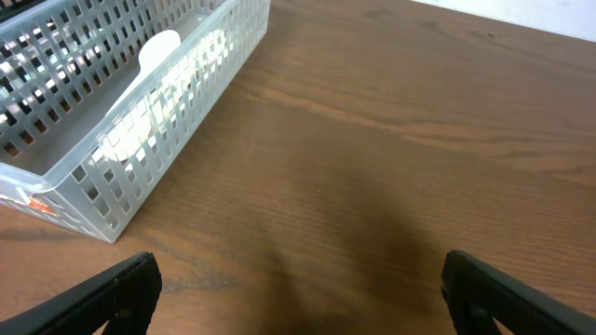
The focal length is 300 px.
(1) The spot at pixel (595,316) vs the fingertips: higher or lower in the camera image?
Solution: lower
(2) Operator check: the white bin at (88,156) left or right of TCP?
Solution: left
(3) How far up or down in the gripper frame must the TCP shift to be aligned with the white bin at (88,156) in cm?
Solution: up by 1.1
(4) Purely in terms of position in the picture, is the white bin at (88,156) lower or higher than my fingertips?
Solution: higher
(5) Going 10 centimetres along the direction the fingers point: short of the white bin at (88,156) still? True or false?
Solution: false
